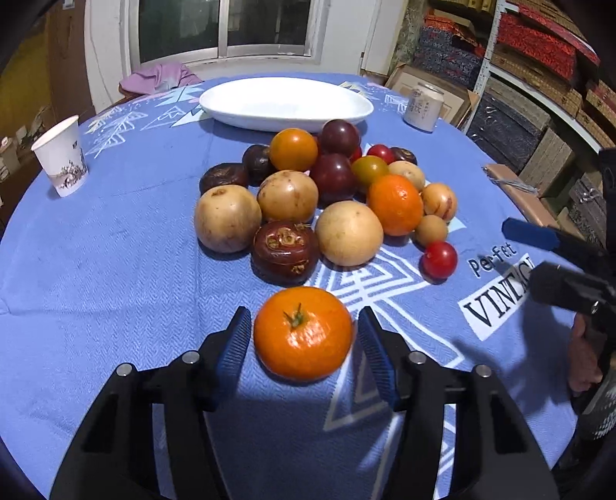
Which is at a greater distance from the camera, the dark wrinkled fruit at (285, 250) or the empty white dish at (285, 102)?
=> The empty white dish.
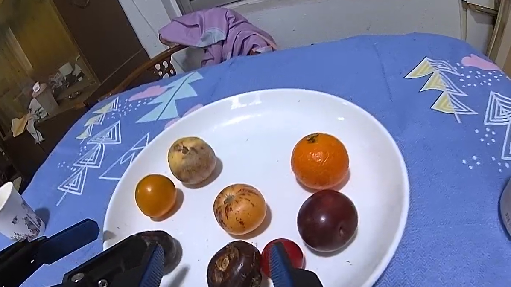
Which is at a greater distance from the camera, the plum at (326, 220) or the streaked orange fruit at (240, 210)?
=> The streaked orange fruit.
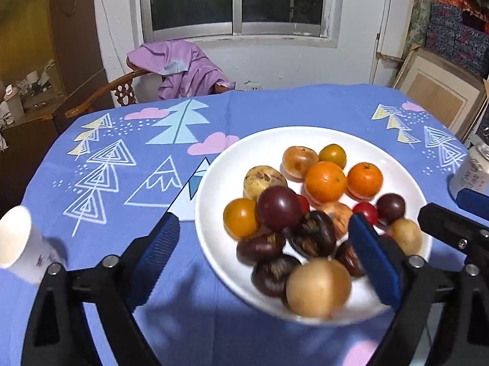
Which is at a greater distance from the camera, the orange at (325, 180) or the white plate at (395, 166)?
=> The white plate.
